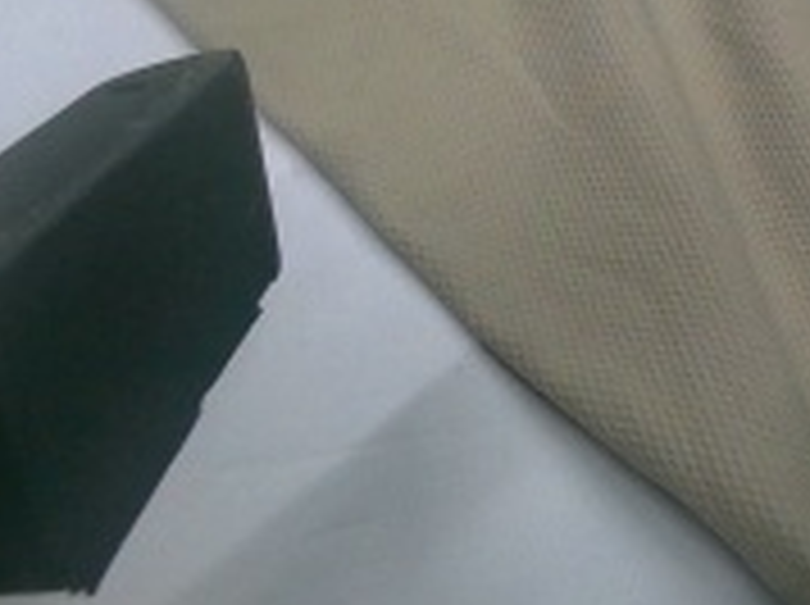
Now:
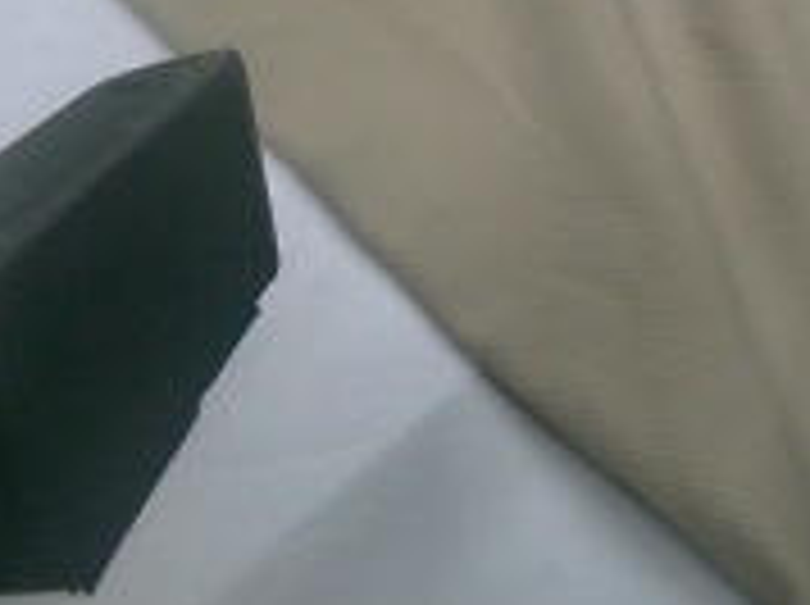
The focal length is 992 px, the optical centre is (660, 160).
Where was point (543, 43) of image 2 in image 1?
[557, 34]
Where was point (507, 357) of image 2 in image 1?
[523, 346]
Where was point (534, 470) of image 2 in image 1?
[550, 459]
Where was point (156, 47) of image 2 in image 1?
[169, 34]
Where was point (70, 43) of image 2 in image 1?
[83, 25]
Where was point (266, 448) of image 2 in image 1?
[282, 433]
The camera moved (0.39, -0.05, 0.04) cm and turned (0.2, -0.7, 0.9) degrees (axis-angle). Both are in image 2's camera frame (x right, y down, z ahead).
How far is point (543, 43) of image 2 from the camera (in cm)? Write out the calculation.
Same point in image 1: (557, 34)
Lens distortion: small
Without the rotation = (557, 34) rotated by (-0.2, 0.7, -0.9) degrees = (567, 39)
Disparity in x = 567 − 543 = 24 px
Pixels from centre = 567 − 660 = -93 px
Depth = (focal length × move right − pixels from centre × move ahead) / disparity = (992 × 0.39 − (-93) × 0.04) / 24 = (386.88 − (-3.72)) / 24 = 390.6 / 24 = 16.3 cm
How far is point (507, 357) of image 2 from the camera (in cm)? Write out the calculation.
Same point in image 1: (523, 346)
Lens distortion: small
Without the rotation = (523, 346) rotated by (-0.2, 0.7, -0.9) degrees = (538, 351)
Disparity in x = 538 − 507 = 31 px
Pixels from centre = 538 − 660 = -122 px
Depth = (focal length × move right − pixels from centre × move ahead) / disparity = (992 × 0.39 − (-122) × 0.04) / 31 = (386.88 − (-4.88)) / 31 = 391.76 / 31 = 12.6 cm
